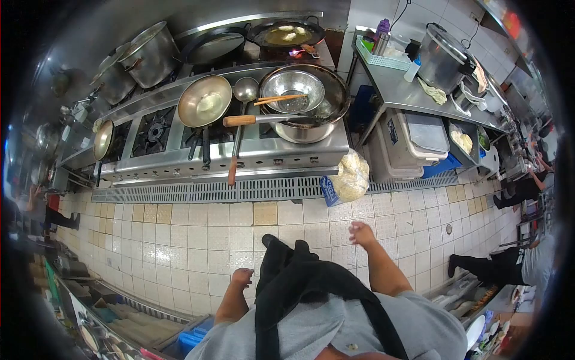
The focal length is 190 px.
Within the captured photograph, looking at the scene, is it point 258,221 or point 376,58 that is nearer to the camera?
point 376,58

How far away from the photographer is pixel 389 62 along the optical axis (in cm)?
82.6

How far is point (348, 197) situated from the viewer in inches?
41.59

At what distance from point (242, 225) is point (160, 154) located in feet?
2.783

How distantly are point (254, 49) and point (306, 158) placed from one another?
0.677 metres

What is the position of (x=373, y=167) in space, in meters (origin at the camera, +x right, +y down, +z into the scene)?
(0.799, -0.125, 1.590)

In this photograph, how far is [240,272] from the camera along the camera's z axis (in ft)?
1.941

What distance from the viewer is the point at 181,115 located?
2.381 ft

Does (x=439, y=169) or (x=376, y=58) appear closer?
(x=376, y=58)

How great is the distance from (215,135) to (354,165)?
77.6 cm

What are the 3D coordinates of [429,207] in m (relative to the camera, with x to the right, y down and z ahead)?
(1.404, 0.263, 1.411)

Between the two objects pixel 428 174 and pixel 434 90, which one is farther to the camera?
pixel 428 174

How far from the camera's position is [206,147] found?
26.01 inches

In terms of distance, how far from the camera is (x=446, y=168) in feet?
4.889

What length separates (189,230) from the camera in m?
1.404

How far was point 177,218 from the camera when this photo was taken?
1.422 m

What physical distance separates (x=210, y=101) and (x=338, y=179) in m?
0.818

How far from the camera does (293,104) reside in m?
0.700

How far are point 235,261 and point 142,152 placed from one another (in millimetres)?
1051

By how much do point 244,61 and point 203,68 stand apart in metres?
0.224

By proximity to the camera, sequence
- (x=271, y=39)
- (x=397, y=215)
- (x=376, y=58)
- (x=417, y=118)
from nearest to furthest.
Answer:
(x=271, y=39), (x=376, y=58), (x=417, y=118), (x=397, y=215)

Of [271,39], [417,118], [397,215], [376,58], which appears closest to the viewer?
[271,39]

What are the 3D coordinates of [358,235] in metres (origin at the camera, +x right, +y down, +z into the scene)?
(0.251, 0.193, 0.603)
